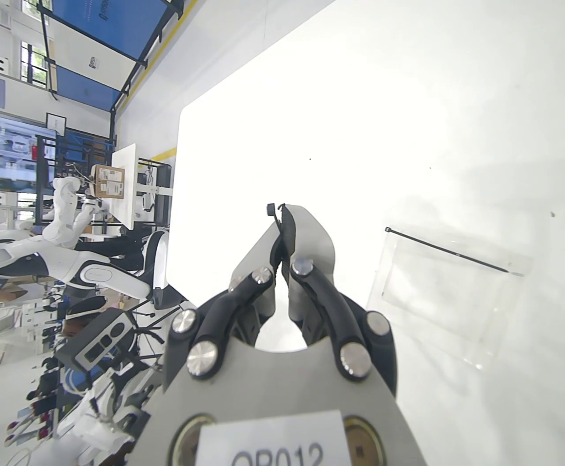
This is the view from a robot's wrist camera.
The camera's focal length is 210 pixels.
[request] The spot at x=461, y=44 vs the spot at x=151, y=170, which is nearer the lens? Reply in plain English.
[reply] Pretty sure it's the spot at x=461, y=44.
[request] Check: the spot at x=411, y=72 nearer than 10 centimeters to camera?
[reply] no
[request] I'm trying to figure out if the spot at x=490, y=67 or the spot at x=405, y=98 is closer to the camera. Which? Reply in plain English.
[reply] The spot at x=490, y=67 is nearer the lens.
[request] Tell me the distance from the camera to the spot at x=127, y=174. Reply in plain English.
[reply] Its depth is about 144.0 centimeters.
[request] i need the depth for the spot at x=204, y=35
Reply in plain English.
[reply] Roughly 186.7 centimeters from the viewpoint.
